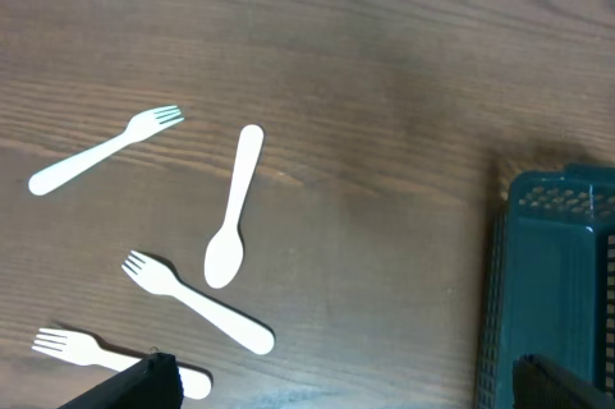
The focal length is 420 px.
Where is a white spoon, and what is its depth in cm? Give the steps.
Pixel: (225, 248)
Edges: (217, 288), (250, 125)
Size in pixels = sqrt((250 - 217)^2 + (288 - 125)^2) = 166 px
Actual size: about 16.2 cm
Depth = focal length * actual size / size in pixels = 420 * 16.2 / 166 = 41.0 cm
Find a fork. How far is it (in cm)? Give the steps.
Pixel: (156, 119)
Edges: (30, 187), (177, 107)
Size in pixels = sqrt((177 - 30)^2 + (187 - 107)^2) = 167 px
Actual size: about 16.2 cm
Depth = focal length * actual size / size in pixels = 420 * 16.2 / 167 = 40.7 cm
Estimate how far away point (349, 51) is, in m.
0.430
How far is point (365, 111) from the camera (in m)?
0.417
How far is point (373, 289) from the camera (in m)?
0.385
